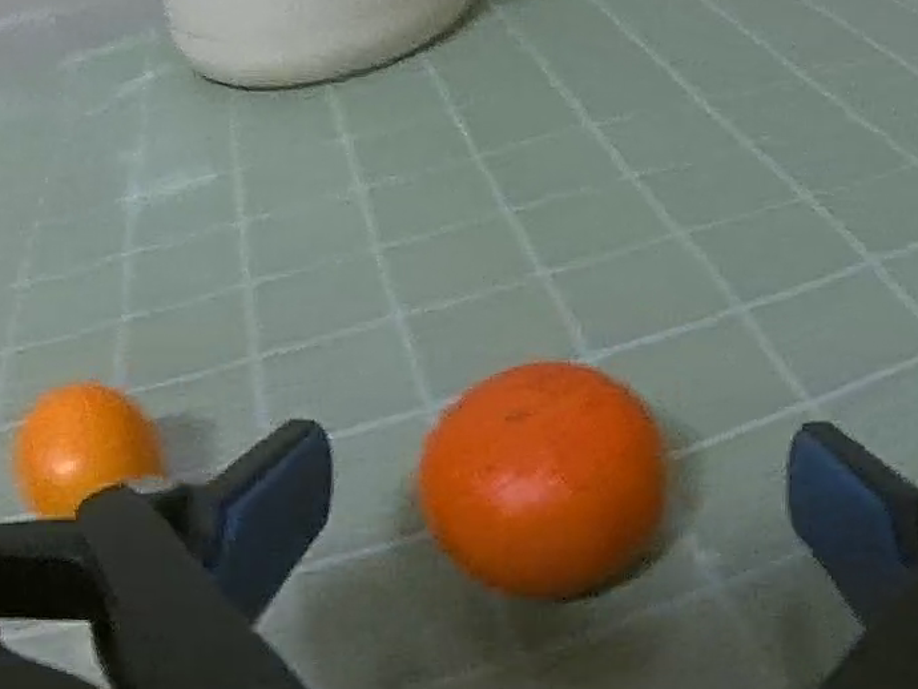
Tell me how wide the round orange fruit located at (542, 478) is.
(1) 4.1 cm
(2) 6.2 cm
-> 1
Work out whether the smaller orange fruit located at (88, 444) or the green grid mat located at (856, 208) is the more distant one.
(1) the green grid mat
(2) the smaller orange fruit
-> 1
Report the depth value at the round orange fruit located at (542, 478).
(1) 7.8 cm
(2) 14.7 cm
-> 2
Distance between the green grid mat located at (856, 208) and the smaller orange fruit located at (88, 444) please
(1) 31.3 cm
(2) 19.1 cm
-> 2
